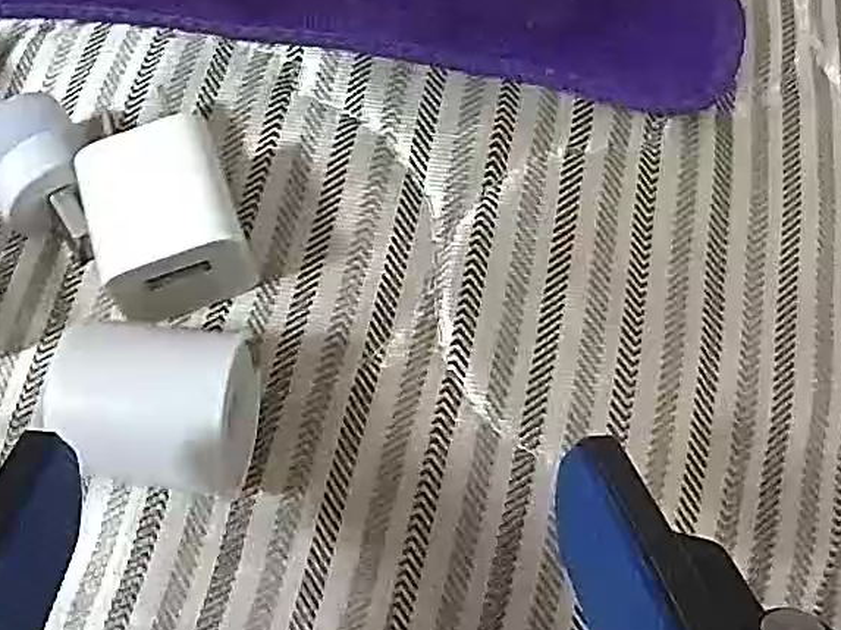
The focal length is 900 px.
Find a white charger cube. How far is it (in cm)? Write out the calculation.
Position in the image: (165, 209)
Endpoints: (91, 242), (230, 196)
Size in the image = √((230 - 91)² + (242 - 196)²) = 146 px
Real size ≈ 2.6 cm
Depth = focal length · real size / size in the image = 900 · 2.6 / 146 = 16.0 cm
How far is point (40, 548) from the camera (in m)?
0.090
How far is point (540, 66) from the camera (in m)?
0.180
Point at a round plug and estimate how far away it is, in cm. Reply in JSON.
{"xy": [27, 150], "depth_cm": 17.0}
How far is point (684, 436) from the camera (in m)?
0.154
